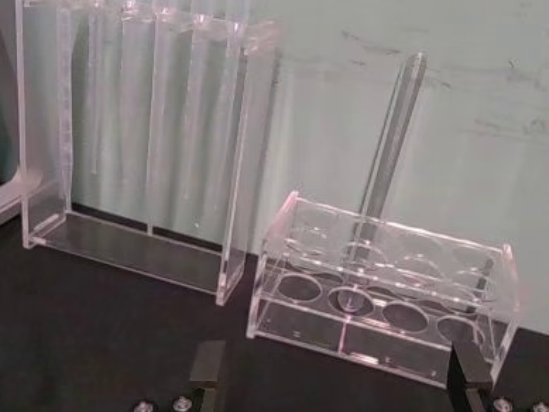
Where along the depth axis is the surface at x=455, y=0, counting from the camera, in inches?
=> 13.0 in
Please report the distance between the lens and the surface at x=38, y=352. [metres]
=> 0.326 m
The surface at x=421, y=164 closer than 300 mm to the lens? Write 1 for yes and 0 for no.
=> 0
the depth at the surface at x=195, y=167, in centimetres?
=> 43.5 cm
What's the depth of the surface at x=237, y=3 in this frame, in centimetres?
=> 31.6 cm
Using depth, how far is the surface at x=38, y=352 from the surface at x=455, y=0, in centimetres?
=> 32.2 cm
